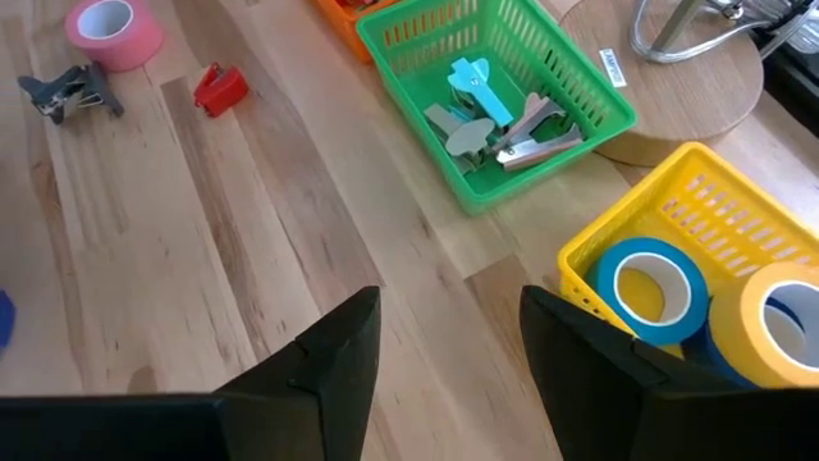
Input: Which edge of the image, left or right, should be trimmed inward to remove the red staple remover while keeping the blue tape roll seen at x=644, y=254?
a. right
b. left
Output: b
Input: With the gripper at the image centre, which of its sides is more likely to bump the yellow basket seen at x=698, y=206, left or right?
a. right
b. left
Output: a
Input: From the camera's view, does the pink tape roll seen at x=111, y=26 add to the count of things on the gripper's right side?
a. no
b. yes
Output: a
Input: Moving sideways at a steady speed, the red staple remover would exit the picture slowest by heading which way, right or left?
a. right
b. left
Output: a
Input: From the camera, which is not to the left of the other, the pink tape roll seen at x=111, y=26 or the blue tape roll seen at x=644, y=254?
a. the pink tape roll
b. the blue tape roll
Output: b
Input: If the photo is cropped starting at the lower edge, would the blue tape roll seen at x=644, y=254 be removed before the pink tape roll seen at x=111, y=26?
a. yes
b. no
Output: a
